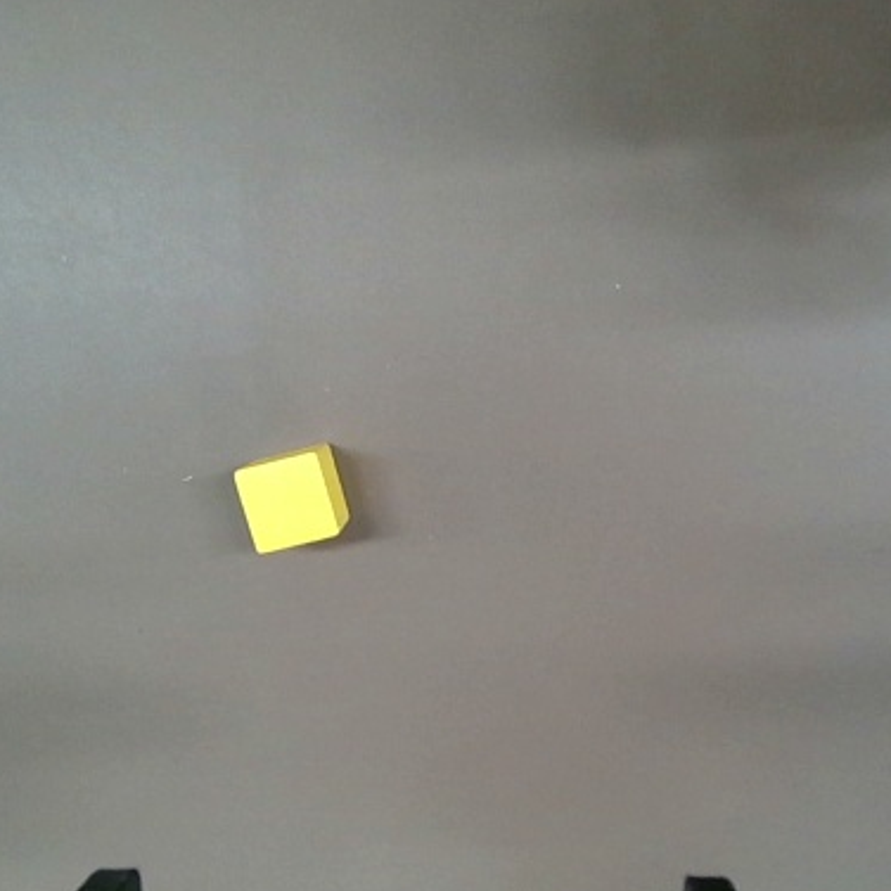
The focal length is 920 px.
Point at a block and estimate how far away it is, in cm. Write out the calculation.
Location: (292, 501)
Opposite edges: (244, 515), (345, 486)
Size in pixels = √((345 - 244)² + (515 - 486)²) = 105 px
Actual size ≈ 6.0 cm
Depth = focal length × actual size / size in pixels = 920 × 6.0 / 105 = 52.6 cm
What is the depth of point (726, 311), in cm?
53.4
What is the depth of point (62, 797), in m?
0.62
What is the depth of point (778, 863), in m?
0.62
